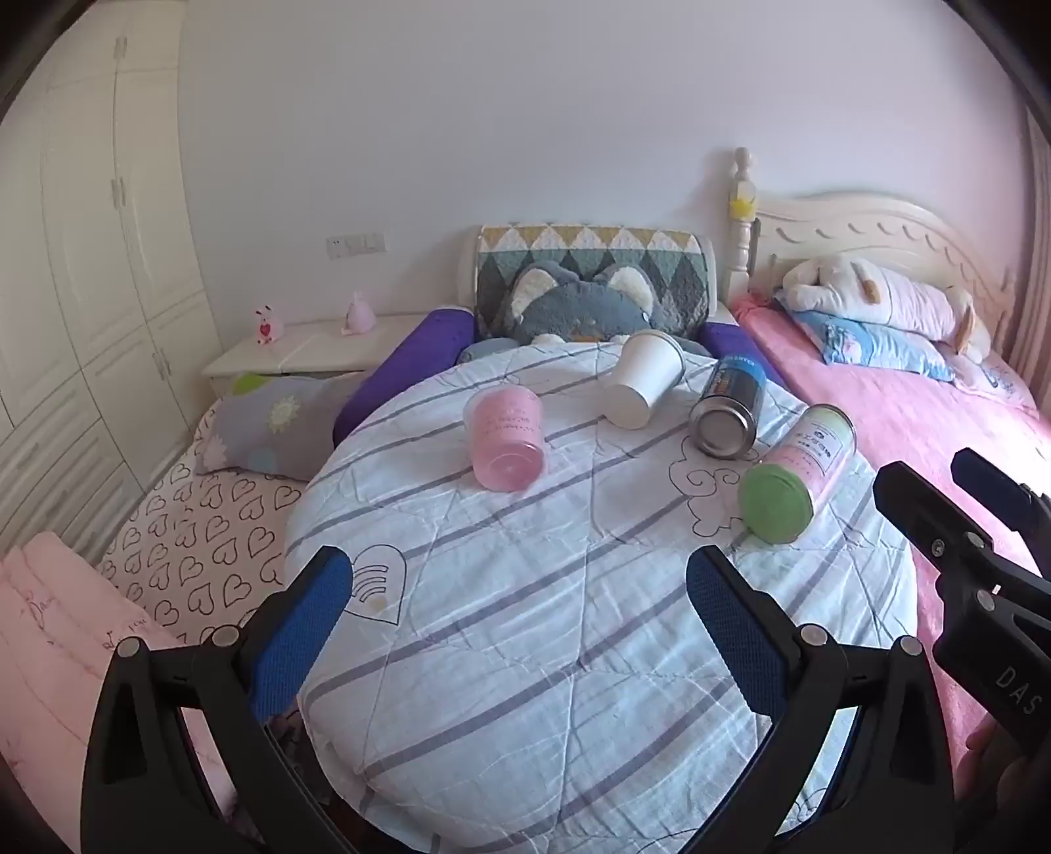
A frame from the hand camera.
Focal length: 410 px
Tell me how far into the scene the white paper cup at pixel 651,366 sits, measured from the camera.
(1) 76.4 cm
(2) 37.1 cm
2

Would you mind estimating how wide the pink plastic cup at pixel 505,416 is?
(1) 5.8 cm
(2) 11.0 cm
1

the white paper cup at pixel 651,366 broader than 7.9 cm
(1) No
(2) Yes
1

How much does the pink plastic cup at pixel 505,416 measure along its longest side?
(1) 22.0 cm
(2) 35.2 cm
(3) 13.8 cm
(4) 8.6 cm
4

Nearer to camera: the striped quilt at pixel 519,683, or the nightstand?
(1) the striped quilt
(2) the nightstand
1

